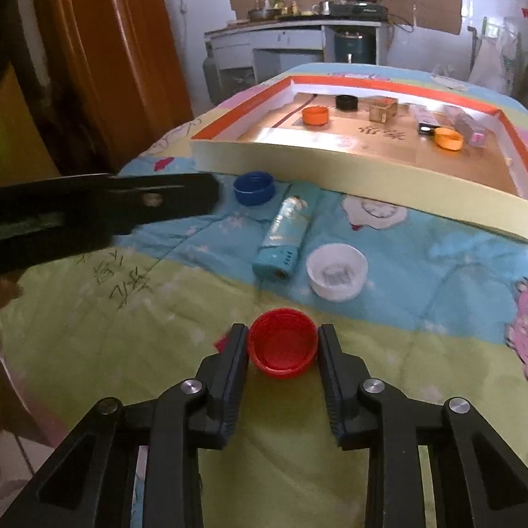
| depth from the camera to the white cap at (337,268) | 14.5 cm |
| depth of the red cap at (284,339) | 12.0 cm |
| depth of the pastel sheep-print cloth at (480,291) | 13.2 cm |
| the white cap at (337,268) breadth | 3.0 cm |
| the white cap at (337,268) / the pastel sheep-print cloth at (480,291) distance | 8.5 cm |
